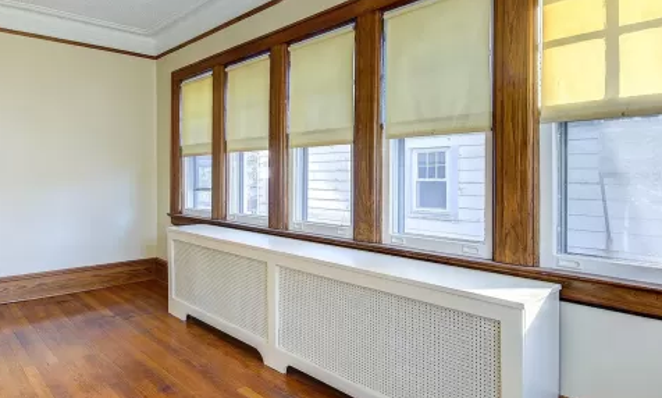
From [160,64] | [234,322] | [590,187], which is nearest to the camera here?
[590,187]

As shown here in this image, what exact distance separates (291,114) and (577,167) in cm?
201

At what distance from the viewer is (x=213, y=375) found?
2746mm

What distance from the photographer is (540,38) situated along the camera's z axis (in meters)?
2.24

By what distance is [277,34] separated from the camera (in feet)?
11.4

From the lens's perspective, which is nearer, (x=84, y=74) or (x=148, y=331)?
(x=148, y=331)

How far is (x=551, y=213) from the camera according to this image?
88.5 inches

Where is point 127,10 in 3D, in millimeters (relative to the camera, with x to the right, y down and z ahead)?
(-2013, -1858, 3954)

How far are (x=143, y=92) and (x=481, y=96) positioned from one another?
4004 millimetres

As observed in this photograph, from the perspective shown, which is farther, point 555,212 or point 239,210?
point 239,210

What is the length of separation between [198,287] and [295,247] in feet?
3.54

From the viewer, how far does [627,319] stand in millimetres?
2060

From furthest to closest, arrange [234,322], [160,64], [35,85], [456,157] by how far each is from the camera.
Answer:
[160,64]
[35,85]
[234,322]
[456,157]

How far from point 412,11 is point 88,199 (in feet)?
12.6

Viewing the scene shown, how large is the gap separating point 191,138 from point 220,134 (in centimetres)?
66

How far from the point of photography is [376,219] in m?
2.91

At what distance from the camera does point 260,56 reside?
12.3ft

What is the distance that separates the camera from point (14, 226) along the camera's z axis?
3985 millimetres

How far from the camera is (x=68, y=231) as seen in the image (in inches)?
172

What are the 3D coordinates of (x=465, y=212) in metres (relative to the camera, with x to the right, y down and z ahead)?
(0.74, 0.07, 2.65)

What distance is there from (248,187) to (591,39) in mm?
2871

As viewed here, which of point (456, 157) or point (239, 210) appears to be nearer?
point (456, 157)

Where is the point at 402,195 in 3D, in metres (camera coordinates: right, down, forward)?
(0.43, -0.03, 2.91)
